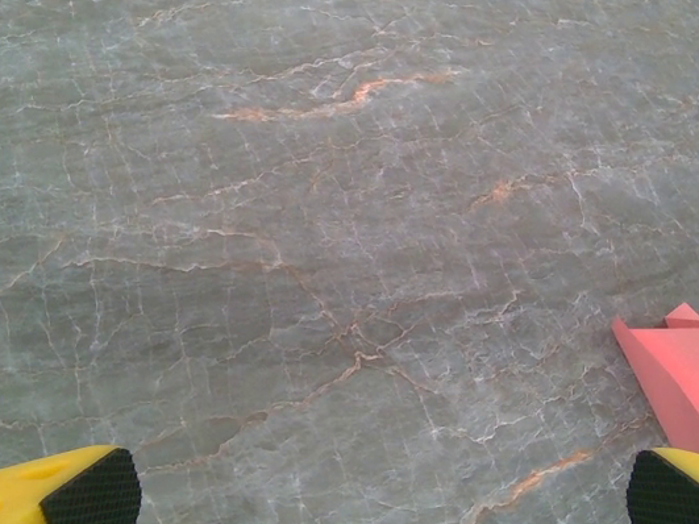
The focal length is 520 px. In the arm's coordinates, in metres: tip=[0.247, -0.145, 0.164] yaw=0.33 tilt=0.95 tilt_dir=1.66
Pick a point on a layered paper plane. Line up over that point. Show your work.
Layered paper plane: at (697, 367)
Where the gripper would land: (280, 511)
Gap right in the picture ≈ 0.233 m
Gap up in the picture ≈ 0.077 m
Picture right, in the arm's axes = (cos(yaw), sin(yaw)) = (cos(0.33), sin(0.33)) = (0.946, 0.324)
Picture up, in the arm's axes = (-sin(yaw), cos(yaw)) = (-0.324, 0.946)
Move = gap right × picture right + gap up × picture up = 0.233 × (0.946, 0.324) + 0.077 × (-0.324, 0.946) = (0.195, 0.148) m
Goal = tip + move = (0.247, -0.145) + (0.195, 0.148) = (0.442, 0.003) m
Distance to move = √(0.195² + 0.148²) = 0.245 m
Lined up already (within 0.02 m)? 0.245 ≥ 0.02, so no
